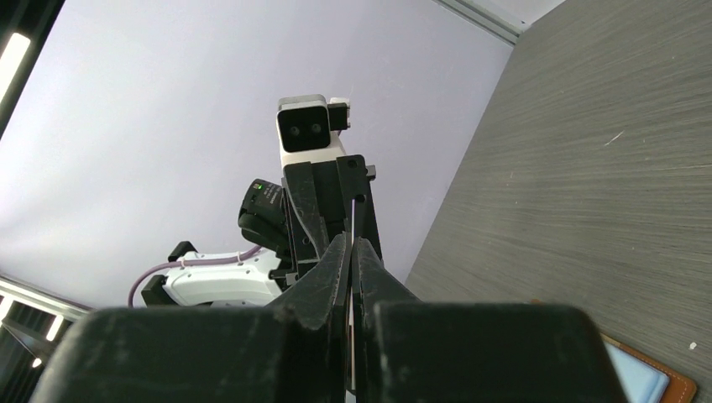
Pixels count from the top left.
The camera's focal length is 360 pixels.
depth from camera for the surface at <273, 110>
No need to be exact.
84 centimeters.
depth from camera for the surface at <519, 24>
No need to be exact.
85 centimeters.
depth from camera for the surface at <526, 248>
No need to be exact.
47 centimeters.
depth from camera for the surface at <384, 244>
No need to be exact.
88 centimeters.
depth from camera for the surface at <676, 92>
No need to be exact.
36 centimeters.
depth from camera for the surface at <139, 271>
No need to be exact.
81 centimeters.
